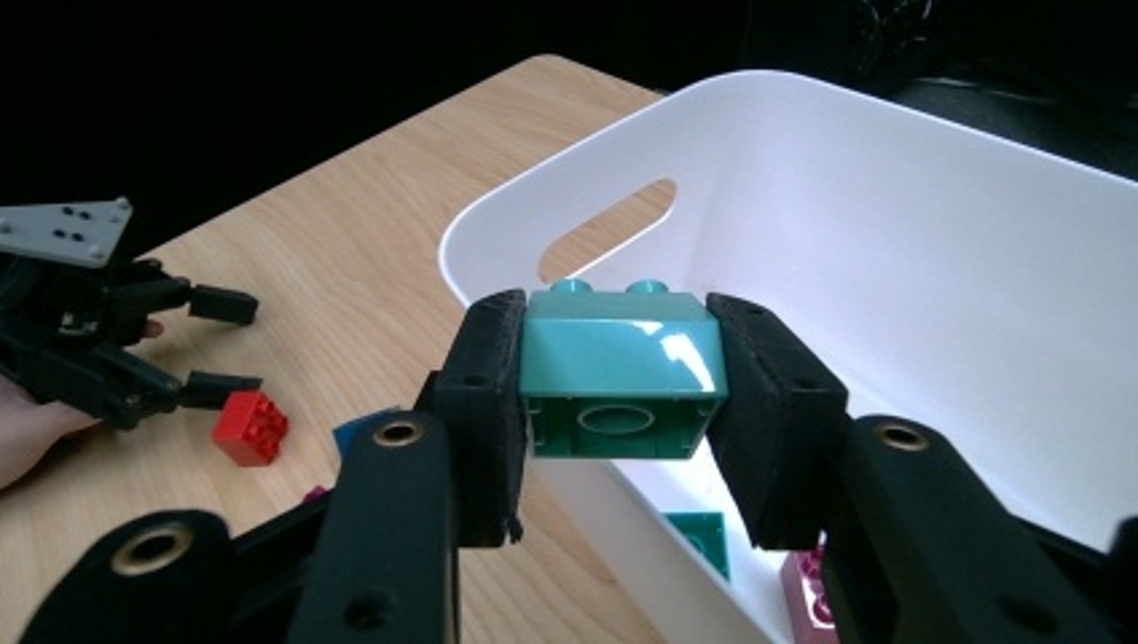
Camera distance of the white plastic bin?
~23.3cm.
